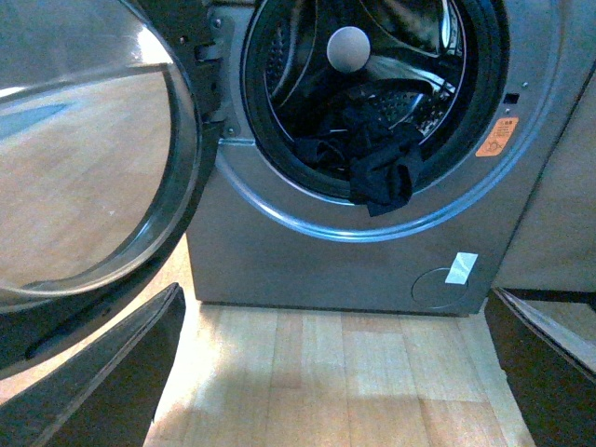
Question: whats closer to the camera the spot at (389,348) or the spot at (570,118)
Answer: the spot at (570,118)

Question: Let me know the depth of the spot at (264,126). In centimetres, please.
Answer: 59.8 centimeters

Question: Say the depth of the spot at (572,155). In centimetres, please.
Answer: 55.7 centimeters

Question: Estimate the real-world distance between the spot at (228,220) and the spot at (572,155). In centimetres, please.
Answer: 55.0 centimeters

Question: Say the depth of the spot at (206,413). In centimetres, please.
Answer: 62.6 centimeters

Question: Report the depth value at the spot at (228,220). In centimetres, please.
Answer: 64.4 centimeters

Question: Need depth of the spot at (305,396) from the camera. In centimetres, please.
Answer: 66.4 centimeters

